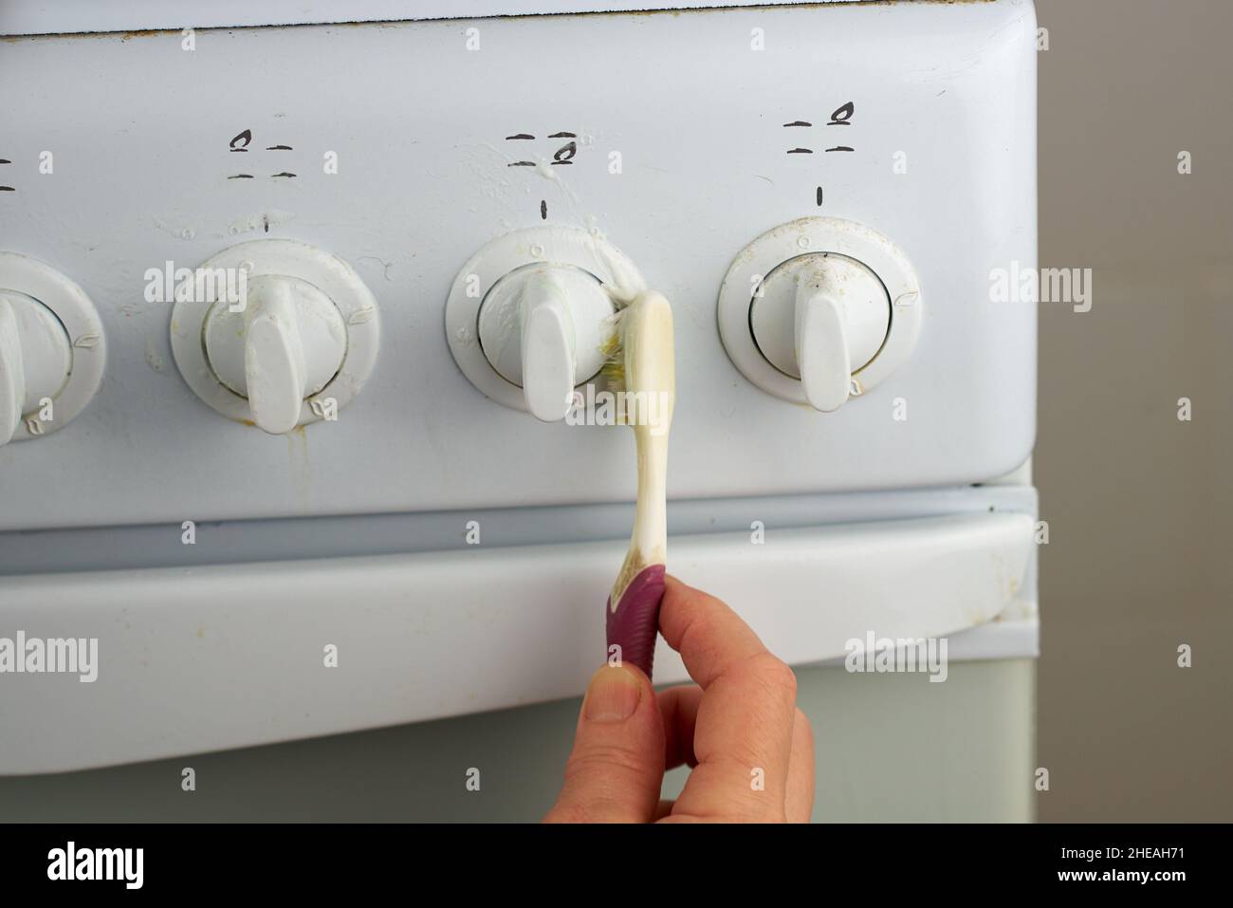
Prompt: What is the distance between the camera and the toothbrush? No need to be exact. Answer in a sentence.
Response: I'd say 36 cm.

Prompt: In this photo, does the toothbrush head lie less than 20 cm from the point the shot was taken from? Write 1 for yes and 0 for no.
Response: 0

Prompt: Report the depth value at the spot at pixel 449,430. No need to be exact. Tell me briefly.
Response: 37 cm or so.

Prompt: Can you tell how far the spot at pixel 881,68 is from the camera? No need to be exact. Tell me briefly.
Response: Somewhere near 36 cm.

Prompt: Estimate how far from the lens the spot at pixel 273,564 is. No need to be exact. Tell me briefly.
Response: 38 cm from the camera.

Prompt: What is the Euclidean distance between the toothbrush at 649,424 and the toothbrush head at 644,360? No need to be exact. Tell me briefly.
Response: Looks like 2 cm.

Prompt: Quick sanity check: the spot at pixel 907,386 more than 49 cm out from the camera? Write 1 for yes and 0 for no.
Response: 0

